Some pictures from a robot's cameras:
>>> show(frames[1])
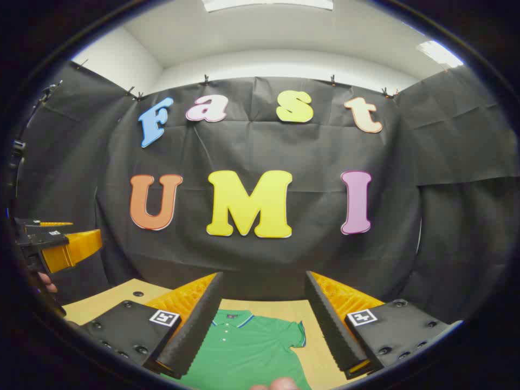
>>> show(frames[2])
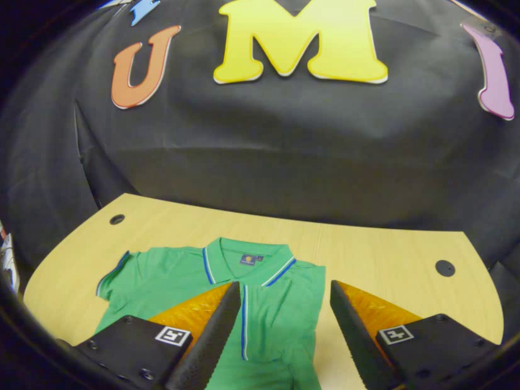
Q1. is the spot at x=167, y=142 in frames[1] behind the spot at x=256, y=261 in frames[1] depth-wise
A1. yes

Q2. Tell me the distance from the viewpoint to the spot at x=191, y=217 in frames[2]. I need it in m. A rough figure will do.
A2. 0.50 m

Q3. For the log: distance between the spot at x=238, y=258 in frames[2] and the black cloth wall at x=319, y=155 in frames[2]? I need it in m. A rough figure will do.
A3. 0.28 m

